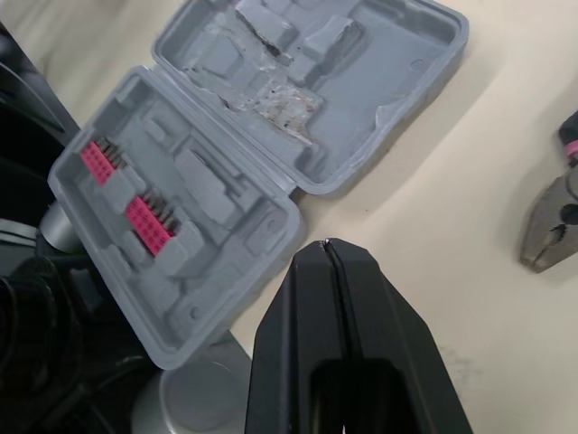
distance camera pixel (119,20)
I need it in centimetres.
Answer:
33.4
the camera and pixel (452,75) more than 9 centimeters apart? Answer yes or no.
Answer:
yes
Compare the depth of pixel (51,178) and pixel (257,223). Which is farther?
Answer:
pixel (51,178)
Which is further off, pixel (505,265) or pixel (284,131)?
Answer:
pixel (284,131)
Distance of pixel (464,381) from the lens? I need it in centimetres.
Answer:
15.5
